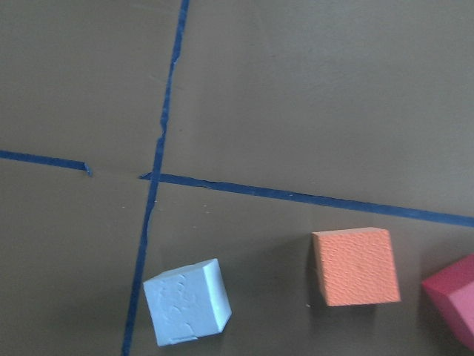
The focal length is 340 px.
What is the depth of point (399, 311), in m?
0.340
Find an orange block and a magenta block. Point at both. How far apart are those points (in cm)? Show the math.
Orange block: at (354, 257), depth: about 29.5 cm
Magenta block: at (449, 288), depth: about 29.3 cm
Gap across the image: about 8.6 cm
Depth gap = 29.5 - 29.3 = 0.2 cm
Distance = sqrt(gap across the image^2 + depth gap^2) = sqrt(8.6^2 + 0.2^2) = 8.6 cm
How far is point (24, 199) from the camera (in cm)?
41.1
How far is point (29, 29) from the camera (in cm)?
43.5
